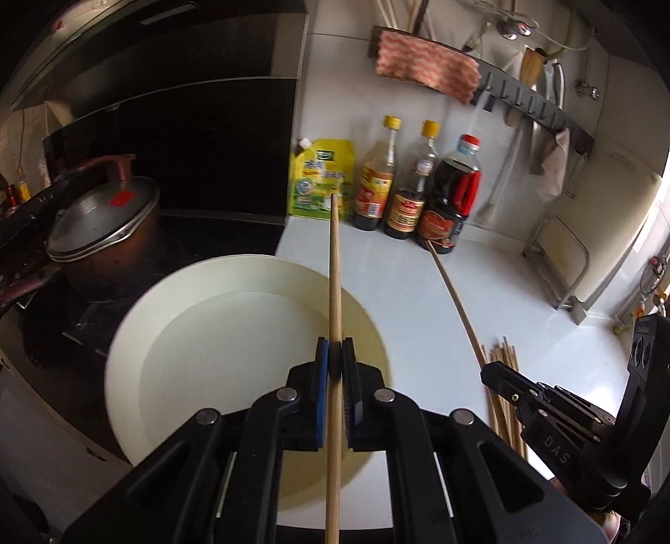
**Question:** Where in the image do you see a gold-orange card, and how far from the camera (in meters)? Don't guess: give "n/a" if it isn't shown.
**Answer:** n/a

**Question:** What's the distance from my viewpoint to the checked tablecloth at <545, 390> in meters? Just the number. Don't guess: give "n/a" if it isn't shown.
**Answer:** n/a

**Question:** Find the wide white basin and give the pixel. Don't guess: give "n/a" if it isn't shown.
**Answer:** <138, 317>

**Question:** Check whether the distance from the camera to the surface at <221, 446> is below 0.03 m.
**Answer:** No

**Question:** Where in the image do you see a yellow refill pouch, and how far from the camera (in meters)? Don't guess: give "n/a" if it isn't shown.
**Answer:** <321, 184>, 0.514 m

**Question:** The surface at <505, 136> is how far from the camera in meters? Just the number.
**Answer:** 0.416

